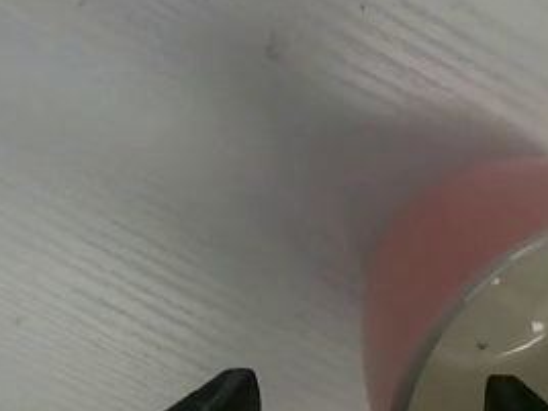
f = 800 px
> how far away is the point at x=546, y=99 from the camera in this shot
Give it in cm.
~21.4 cm
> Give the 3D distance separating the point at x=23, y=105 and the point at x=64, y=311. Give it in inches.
~2.2 in
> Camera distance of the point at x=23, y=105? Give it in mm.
~216 mm
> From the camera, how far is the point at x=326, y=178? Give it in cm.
~21.9 cm
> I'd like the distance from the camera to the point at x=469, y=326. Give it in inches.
~8.3 in
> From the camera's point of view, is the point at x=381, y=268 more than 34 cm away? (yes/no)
no
